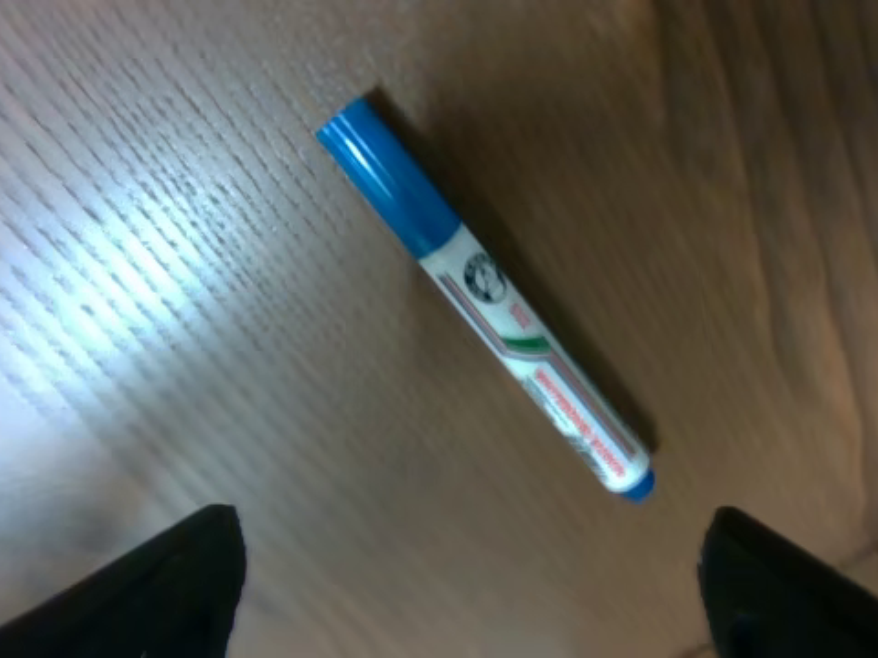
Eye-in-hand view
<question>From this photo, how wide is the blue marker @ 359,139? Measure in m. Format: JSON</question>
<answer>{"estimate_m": 0.014}</answer>
